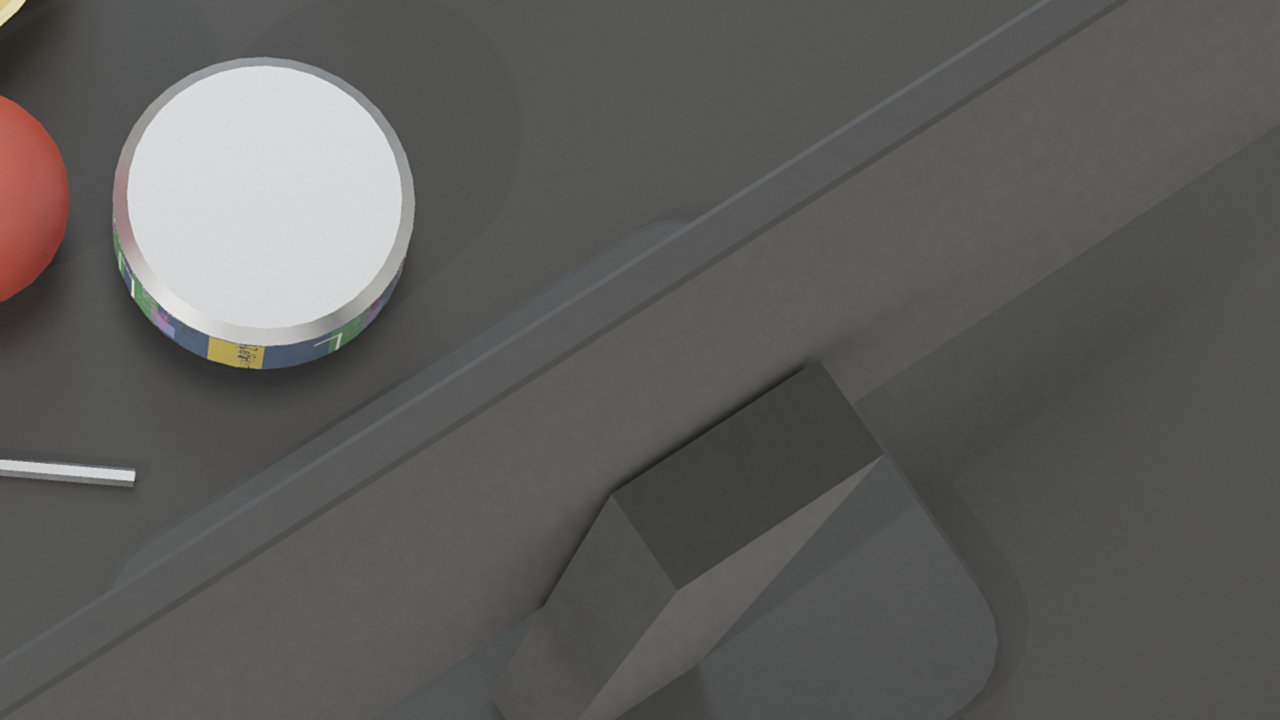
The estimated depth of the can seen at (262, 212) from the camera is 107 cm.
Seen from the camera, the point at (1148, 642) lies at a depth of 111 cm.
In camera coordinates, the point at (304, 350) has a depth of 108 cm.
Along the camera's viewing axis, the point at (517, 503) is 74 cm out.
